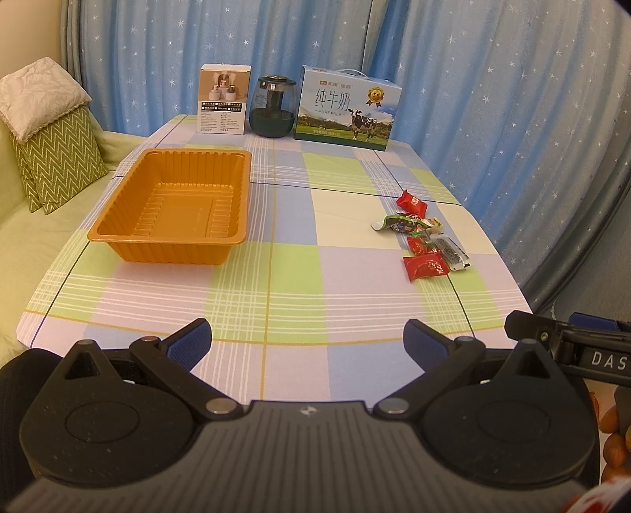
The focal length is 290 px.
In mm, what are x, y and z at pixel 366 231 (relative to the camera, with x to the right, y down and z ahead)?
(102, -33, 516)

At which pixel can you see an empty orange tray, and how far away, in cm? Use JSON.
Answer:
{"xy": [174, 205], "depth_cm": 47.9}

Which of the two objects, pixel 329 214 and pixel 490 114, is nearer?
pixel 329 214

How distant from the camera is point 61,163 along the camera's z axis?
852 millimetres

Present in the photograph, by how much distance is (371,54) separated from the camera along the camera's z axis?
0.781 m

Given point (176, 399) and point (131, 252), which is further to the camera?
point (131, 252)

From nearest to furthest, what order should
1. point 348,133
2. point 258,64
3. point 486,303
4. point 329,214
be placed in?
point 486,303
point 329,214
point 348,133
point 258,64

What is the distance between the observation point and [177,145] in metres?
0.657

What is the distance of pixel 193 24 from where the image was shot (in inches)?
32.75

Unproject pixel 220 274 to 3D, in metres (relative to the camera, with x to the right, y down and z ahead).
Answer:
(-0.119, 0.033, 0.386)

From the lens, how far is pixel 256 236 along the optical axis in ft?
1.492

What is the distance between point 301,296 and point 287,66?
2.974 feet

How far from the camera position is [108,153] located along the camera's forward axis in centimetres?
109.6

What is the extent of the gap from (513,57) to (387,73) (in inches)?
18.81

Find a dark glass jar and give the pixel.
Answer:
(273, 107)

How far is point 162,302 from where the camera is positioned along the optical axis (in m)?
0.333

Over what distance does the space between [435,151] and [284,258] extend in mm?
836

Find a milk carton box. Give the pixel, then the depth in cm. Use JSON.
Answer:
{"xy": [347, 109], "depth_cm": 74.1}

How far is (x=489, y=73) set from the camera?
0.740m

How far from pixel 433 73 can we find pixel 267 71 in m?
0.585

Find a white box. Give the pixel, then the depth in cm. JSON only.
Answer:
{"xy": [224, 101], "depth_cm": 68.7}
